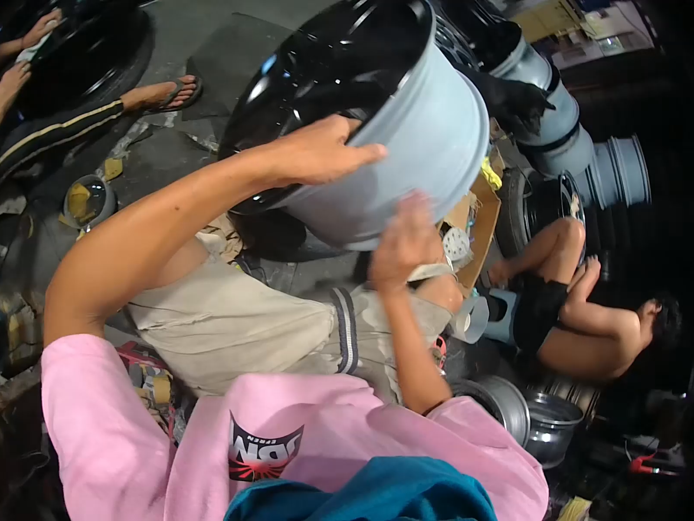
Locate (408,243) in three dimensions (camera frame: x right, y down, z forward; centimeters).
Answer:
(9.3, -2.5, 39.4)

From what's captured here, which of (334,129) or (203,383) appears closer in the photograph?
(334,129)

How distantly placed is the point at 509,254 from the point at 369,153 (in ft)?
3.668

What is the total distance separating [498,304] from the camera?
1181 millimetres

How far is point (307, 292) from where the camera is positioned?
78.3 cm

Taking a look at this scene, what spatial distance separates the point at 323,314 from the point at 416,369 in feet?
0.596

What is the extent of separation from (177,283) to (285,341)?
0.639 ft

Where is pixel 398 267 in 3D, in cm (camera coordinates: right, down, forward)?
(7.9, 1.0, 40.2)

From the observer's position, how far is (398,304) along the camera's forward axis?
1.376ft

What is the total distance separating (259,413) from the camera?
253mm

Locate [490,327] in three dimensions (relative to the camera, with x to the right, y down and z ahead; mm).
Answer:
(633, 283, 1020)

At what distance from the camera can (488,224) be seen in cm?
98.0

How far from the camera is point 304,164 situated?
20.9 cm

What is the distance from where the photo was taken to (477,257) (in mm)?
951

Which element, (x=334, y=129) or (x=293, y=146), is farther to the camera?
(x=334, y=129)

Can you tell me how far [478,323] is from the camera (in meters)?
0.885

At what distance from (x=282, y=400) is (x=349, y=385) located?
0.136 m

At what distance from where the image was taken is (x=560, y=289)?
27.41 inches

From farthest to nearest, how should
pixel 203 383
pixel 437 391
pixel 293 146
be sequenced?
1. pixel 437 391
2. pixel 203 383
3. pixel 293 146

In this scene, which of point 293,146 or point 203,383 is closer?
point 293,146

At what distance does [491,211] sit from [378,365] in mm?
851

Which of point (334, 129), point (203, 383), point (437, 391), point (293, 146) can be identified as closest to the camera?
point (293, 146)

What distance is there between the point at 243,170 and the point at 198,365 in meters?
0.245
